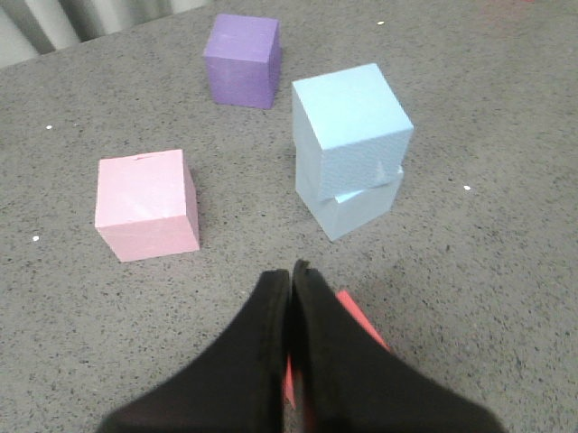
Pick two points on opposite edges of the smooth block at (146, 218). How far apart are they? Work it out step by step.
Physical size ≈ 7.9 cm
Opposite edges: (138, 155), (151, 256)
Apparent size = √((151 − 138)² + (256 − 155)²) = 102 px
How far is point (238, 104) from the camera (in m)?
0.440
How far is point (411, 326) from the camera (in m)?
0.325
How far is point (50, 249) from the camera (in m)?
0.362
